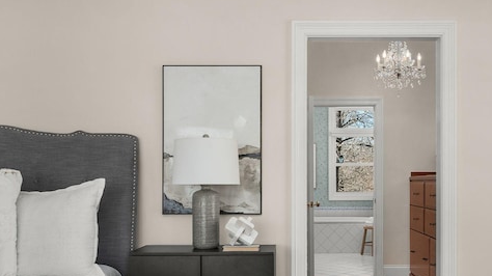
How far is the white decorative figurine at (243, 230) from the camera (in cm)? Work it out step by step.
Edge pixels: (226, 230), (257, 230)
Real span ≈ 17.0 cm
Span in the image = 257 − 226 = 31 px
Focal length ≈ 540 px
Distance = focal length × real span / span in the image = 540 × 17.0 / 31 = 296.1 cm
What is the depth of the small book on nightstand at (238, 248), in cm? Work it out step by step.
Edge pixels: (222, 248), (260, 248)
Real span ≈ 20.5 cm
Span in the image = 260 − 222 = 38 px
Distance = focal length × real span / span in the image = 540 × 20.5 / 38 = 291.3 cm
